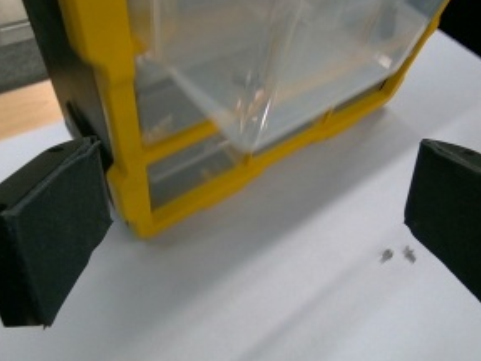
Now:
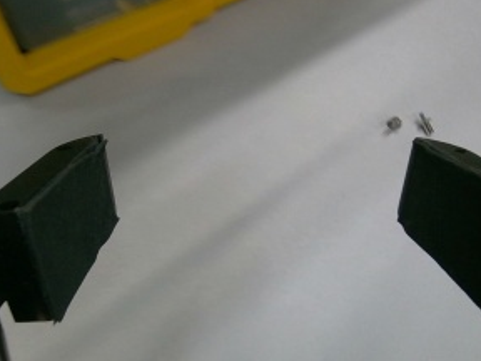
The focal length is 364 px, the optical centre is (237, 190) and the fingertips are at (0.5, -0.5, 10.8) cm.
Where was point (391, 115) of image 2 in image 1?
[385, 247]
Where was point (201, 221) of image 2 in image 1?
[259, 326]
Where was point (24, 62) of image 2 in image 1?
[151, 217]
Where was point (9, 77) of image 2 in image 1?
[142, 228]
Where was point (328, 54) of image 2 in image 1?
[340, 199]
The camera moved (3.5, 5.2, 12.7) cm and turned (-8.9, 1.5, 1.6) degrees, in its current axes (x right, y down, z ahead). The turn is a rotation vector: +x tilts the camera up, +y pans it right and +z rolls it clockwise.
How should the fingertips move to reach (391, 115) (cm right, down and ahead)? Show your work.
Same point in image 1: (385, 247)
Lens distortion: small
Corrected for the turn = (385, 247) rotated by (8.9, -1.5, -1.6) degrees = (373, 186)
Parallax in y = 186 - 115 = 71 px
Pixels from centre = 186 - 190 = -4 px
Depth = (focal length * move down - pixels from centre * move ahead) / parallax = (364 * 5.2 - (-4) * 12.7) / 71 = (1892.8 - (-50.8)) / 71 = 1943.6 / 71 = 27.4 cm
Right of the camera = (x - centre x) * depth / focal length = (391 - 237) * 27.4 / 364 = 11.6 cm
Down from the camera = (y - centre y) * depth / focal length = (115 - 190) * 27.4 / 364 = -5.6 cm
From the fingertips = (right, down, depth) - fingertips = (11.6, -5.6, 27.4) - (0.5, -0.5, 10.8) = (11.1, -5.1, 16.6) cm
Would closing now pinch that exact spot? no
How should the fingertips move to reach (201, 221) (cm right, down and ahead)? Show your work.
Same point in image 1: (259, 326)
Lens distortion: small
Corrected for the turn = (259, 326) rotated by (8.9, -1.5, -1.6) degrees = (252, 264)
Parallax in x = 252 - 201 = 51 px
Pixels from centre = 252 - 237 = 15 px
Depth = (focal length * move right - pixels from centre * move ahead) / parallax = (364 * 3.5 - 15 * 12.7) / 51 = (1274 - 190.5) / 51 = 1083.5 / 51 = 21.2 cm
Right of the camera = (x - centre x) * depth / focal length = (201 - 237) * 21.2 / 364 = -2.1 cm
Down from the camera = (y - centre y) * depth / focal length = (221 - 190) * 21.2 / 364 = 1.8 cm
From the fingertips = (right, down, depth) - fingertips = (-2.1, 1.8, 21.2) - (0.5, -0.5, 10.8) = (-2.6, 2.3, 10.4) cm
Would closing now pinch that exact spot? no
